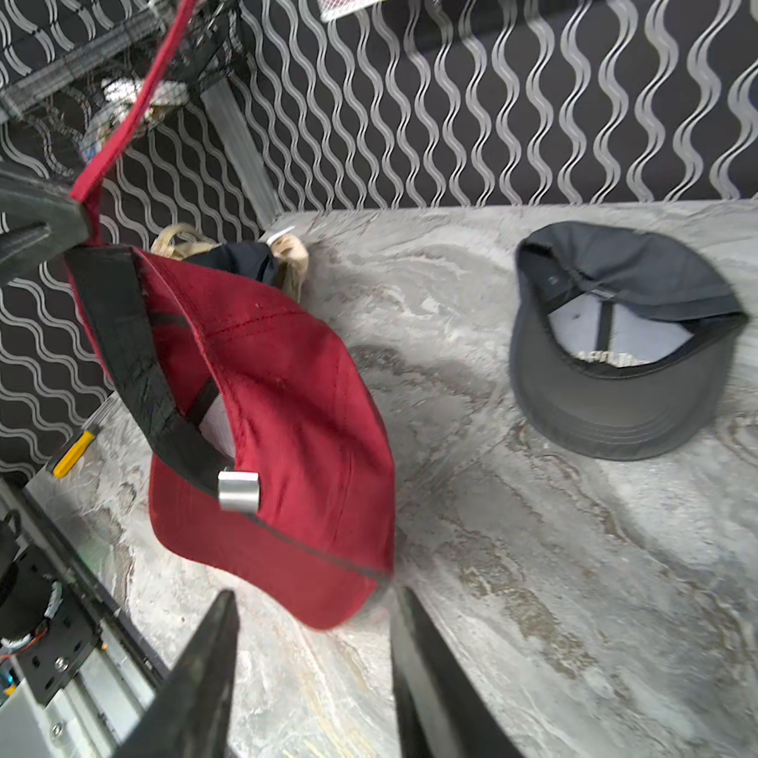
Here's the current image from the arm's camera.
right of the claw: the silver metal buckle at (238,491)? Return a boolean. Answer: False
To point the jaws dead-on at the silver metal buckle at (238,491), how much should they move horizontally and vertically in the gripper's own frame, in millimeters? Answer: Left: 46 millimeters / down: 74 millimeters.
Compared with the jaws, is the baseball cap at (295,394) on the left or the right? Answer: Left.
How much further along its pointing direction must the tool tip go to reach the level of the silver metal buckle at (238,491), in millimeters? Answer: 121 millimeters.
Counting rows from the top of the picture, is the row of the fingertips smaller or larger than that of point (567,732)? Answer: Smaller.
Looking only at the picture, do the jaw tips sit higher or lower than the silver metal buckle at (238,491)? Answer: Lower.
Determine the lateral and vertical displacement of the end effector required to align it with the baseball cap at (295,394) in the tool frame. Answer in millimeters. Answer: Left: 16 millimeters / down: 39 millimeters.
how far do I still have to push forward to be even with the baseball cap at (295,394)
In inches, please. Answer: 6.4 inches.
